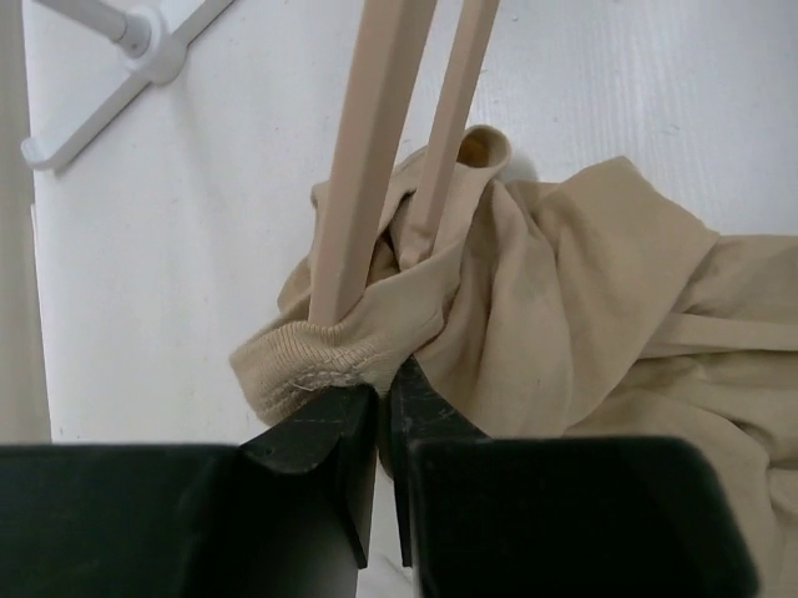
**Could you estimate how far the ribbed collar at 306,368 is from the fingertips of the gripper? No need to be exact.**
4 centimetres.

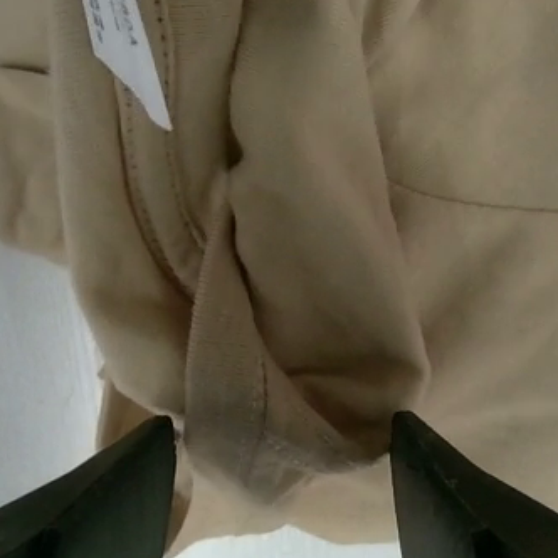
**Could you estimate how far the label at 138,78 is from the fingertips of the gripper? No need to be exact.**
8 centimetres.

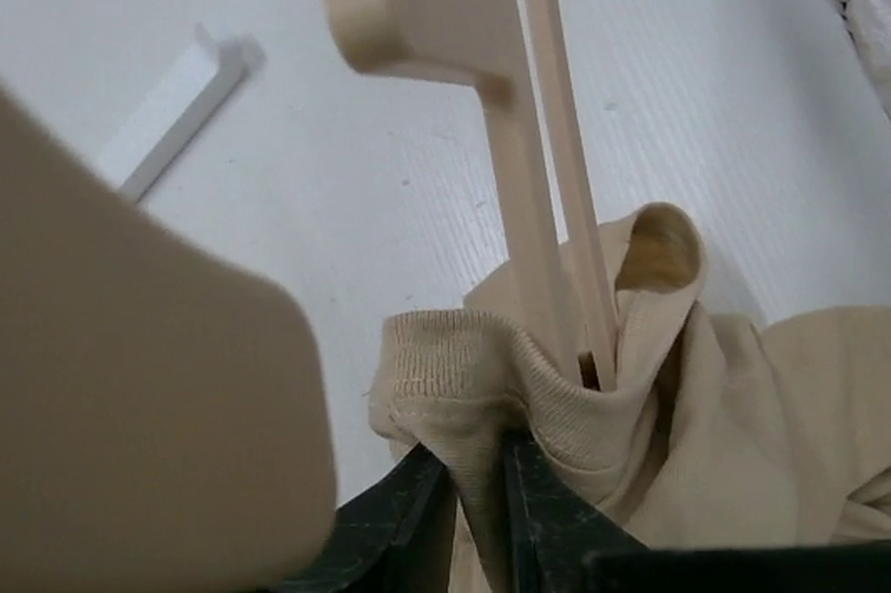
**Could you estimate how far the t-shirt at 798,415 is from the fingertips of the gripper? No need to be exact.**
18 centimetres.

